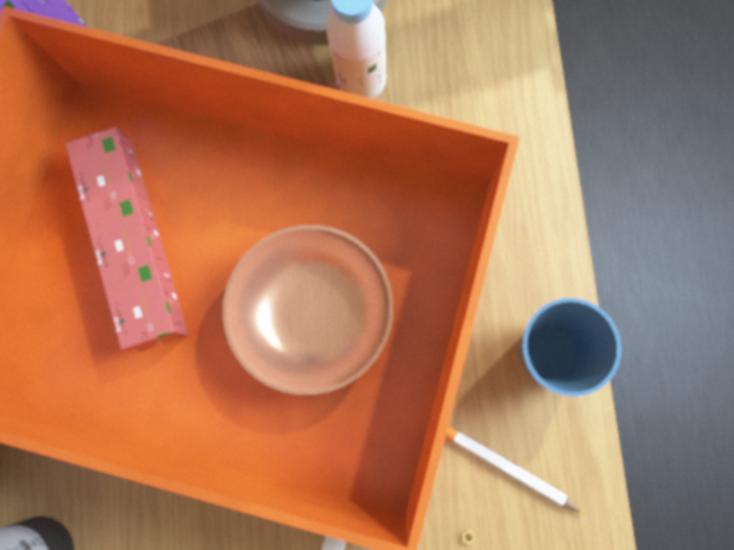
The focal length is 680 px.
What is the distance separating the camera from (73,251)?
61.3 cm

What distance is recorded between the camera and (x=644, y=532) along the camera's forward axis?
4.509ft

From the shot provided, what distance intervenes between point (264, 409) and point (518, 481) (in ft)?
0.718

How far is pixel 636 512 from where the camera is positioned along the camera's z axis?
1.382 metres

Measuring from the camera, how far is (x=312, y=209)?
0.610m

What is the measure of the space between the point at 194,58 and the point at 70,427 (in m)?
0.305

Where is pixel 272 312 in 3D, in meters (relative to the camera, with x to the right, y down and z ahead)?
(-0.081, 0.032, 0.592)

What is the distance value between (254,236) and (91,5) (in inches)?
10.97

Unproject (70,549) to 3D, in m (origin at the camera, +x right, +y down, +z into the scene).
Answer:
(-0.239, 0.221, 0.569)

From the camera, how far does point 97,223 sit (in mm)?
575

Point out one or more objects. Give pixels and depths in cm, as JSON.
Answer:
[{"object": "pencil", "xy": [510, 469], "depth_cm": 56.0}, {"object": "cup", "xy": [571, 347], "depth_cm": 57.9}]

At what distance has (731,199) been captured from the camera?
147.8 cm

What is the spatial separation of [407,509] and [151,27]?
0.493 m

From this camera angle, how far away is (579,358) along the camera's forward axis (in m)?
0.568

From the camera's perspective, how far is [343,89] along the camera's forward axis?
24.35 inches
